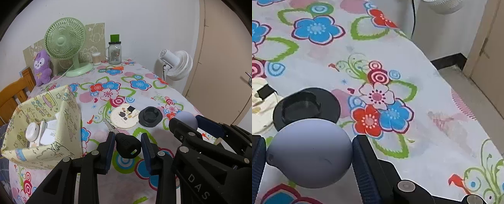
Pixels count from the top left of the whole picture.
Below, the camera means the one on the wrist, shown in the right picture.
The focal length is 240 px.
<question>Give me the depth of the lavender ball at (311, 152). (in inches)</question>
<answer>4.4 in</answer>
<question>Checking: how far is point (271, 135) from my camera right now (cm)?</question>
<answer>21.9 cm</answer>
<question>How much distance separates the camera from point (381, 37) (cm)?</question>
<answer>34.7 cm</answer>
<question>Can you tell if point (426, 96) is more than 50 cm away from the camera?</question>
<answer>no</answer>
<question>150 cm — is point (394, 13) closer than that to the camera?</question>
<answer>yes</answer>
